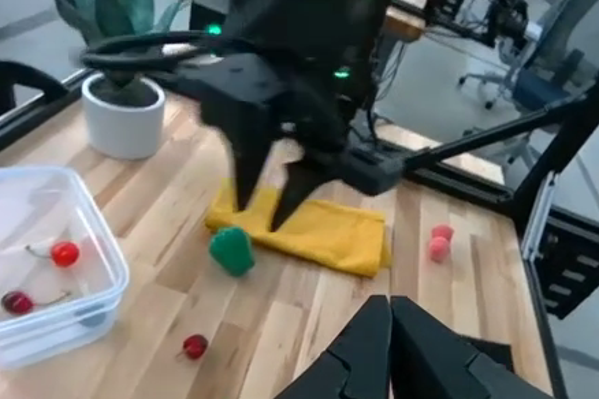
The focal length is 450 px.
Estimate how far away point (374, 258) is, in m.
0.585
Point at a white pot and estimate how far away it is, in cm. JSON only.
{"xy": [125, 114], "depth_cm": 53.9}
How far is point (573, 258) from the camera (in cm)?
84.0
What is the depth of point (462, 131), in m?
2.984
